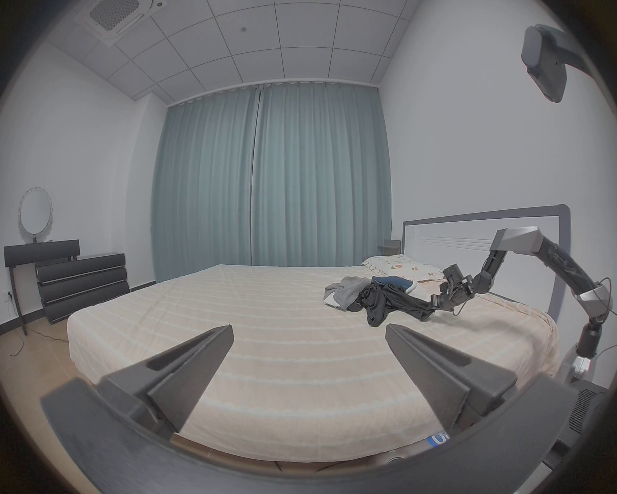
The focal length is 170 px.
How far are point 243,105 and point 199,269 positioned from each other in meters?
2.291

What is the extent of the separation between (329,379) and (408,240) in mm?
1559

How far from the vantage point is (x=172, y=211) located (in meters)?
1.880

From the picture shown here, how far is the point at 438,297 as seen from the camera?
484 mm

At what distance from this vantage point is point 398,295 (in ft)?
2.160

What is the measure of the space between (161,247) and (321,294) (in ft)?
7.942

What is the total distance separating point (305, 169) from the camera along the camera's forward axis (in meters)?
1.856

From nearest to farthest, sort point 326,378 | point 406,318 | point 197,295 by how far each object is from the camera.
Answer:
point 326,378, point 406,318, point 197,295

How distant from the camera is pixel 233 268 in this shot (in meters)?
1.546

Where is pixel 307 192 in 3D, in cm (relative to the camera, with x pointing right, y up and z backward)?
(0.2, 62.6, -187.9)

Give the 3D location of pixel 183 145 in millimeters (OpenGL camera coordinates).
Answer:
(-1773, 1443, -1800)

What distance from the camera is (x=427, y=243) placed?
3.936ft

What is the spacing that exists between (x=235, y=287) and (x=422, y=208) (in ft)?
5.284

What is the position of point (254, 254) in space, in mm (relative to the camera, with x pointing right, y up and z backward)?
(-623, -98, -1928)

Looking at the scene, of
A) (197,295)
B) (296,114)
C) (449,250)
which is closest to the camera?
(197,295)

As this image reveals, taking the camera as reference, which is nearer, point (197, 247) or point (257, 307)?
point (257, 307)

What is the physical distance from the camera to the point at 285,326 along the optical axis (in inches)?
21.56

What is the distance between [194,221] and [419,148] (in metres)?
2.651

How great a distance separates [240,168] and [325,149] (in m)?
1.061

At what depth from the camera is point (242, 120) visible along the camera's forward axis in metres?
1.784

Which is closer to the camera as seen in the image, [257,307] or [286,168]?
[257,307]

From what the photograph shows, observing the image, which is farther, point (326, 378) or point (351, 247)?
point (351, 247)

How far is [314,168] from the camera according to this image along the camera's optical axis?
1857mm
